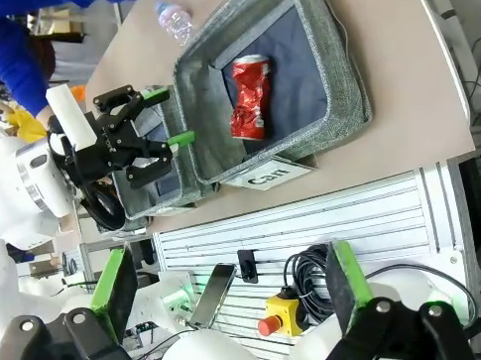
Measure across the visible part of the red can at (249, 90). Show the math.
Real span ≈ 12.1 cm
Edge pixels: (248, 139), (251, 56)
Apparent span = sqrt((251 - 248)^2 + (139 - 56)^2) = 83 px
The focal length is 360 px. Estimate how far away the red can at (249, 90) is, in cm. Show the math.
Distance = focal length * real span / apparent span = 360 * 12.1 / 83 = 52.5 cm
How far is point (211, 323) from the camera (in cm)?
72.6
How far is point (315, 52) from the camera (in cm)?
35.8
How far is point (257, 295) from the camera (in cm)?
83.6
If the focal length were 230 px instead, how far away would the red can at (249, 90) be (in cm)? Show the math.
Distance = focal length * real span / apparent span = 230 * 12.1 / 83 = 33.5 cm
